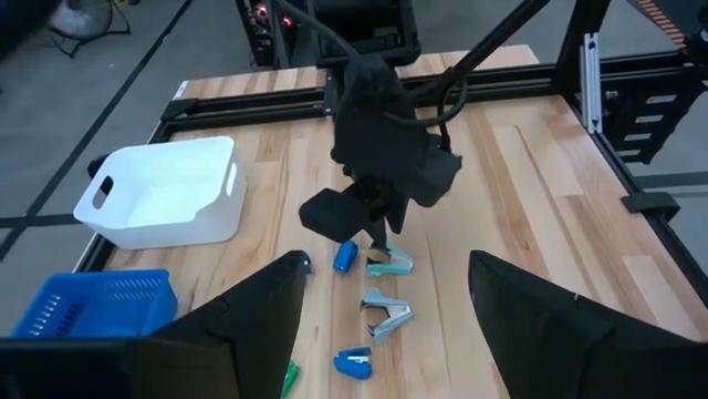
Query: How far does the camera sit from the surface at (540, 22)? Measure in m. Leave out the unit.
Result: 2.54
Query: How far away does the surface at (217, 47) sit from the point where this was shot? Measure in m. Leave out the unit.
Result: 2.86
Query: Is the surface at (115, 286) nearer the camera than the surface at (242, 55) is?
Result: yep
Query: How far away does the surface at (212, 215) sit from the point where this was shot? Measure in m. Leave out the unit.
Result: 0.46
Query: If I drew a straight line from the surface at (56, 198) to the surface at (217, 47), how long would it be? Measure in m. Leave out the unit.
Result: 1.64
Query: The surface at (56, 198) closer than the surface at (59, 32)?
Result: yep
Query: how far between the surface at (115, 286) and the surface at (540, 22)
Measure in m. Leave out the unit.
Result: 3.00
